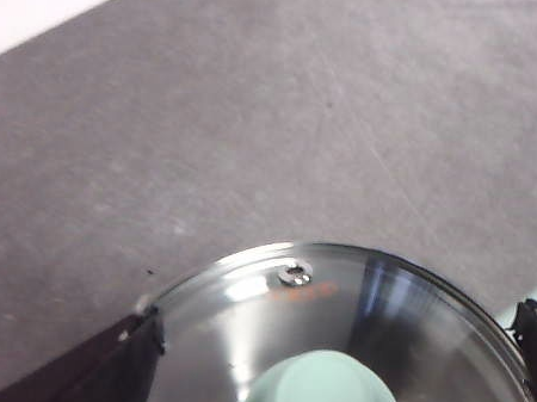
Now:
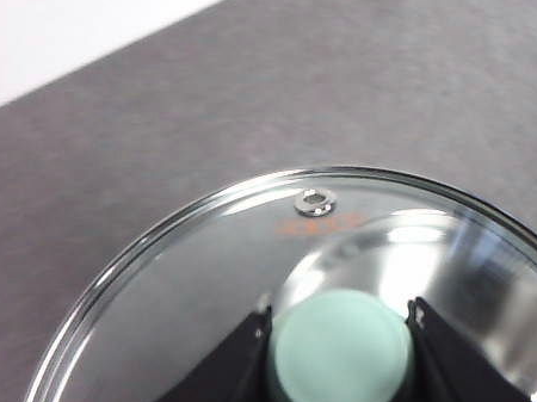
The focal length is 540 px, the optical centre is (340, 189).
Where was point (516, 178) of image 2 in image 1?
[413, 189]
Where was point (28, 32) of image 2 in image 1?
out of view
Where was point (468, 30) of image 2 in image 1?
[348, 35]
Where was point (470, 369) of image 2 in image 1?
on the gripper
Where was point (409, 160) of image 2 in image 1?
[293, 183]
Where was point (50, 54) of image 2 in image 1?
out of view
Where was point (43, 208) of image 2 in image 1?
out of view
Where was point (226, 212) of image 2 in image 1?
moved
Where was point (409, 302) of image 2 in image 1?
moved
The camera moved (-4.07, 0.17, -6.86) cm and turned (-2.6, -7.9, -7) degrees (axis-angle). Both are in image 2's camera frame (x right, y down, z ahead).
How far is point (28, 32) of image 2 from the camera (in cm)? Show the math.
In image 1: out of view, so can't triangulate
Depth by eye ≈ 50.2 cm
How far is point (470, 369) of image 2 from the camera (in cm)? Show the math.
In image 1: it moves with the camera, so can't triangulate
Depth by eye ≈ 8.8 cm
